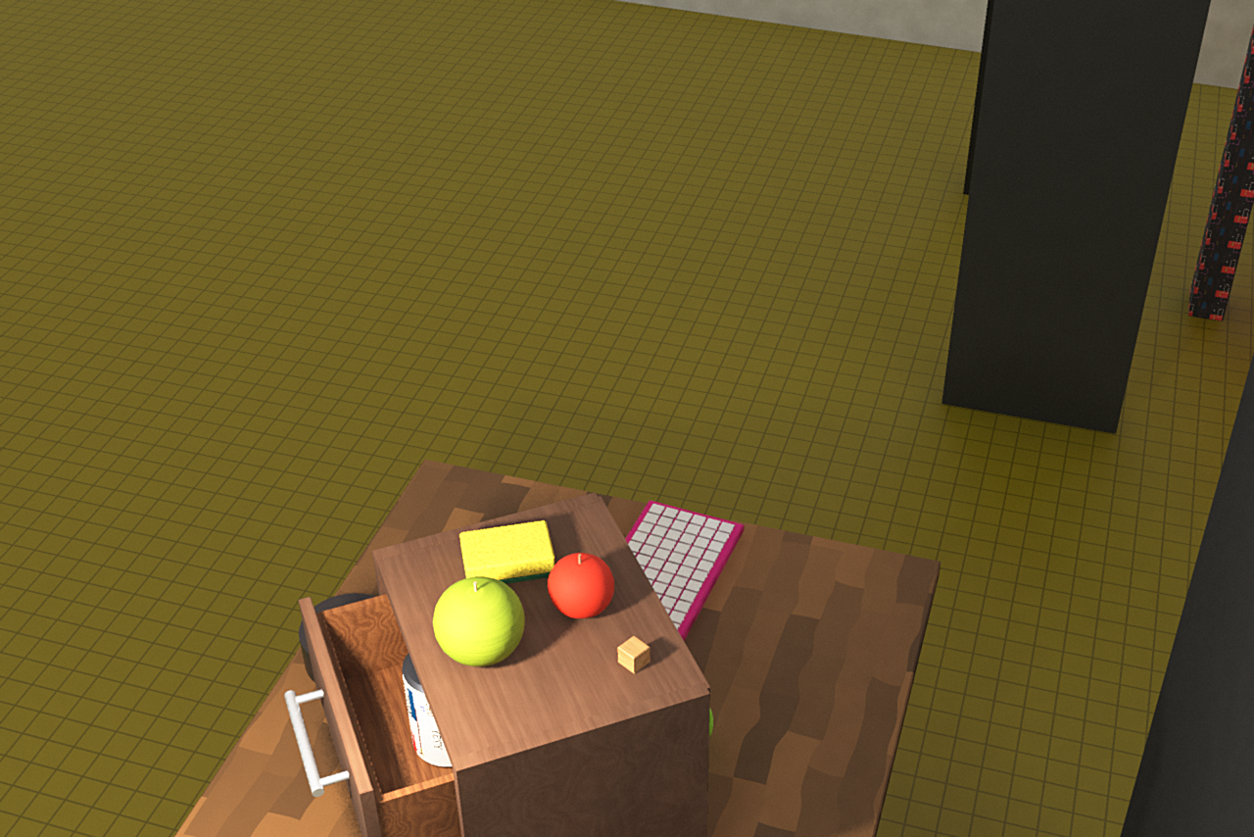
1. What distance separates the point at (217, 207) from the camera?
~13.0 ft
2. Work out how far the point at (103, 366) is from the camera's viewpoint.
~11.2 ft
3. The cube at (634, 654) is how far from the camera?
~4.7 ft
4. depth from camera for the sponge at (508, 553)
~5.0 ft
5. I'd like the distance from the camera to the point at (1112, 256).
~9.7 ft
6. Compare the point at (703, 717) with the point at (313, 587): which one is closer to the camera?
the point at (703, 717)
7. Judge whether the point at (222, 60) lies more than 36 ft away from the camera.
nope
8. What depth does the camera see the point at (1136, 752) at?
~8.3 ft
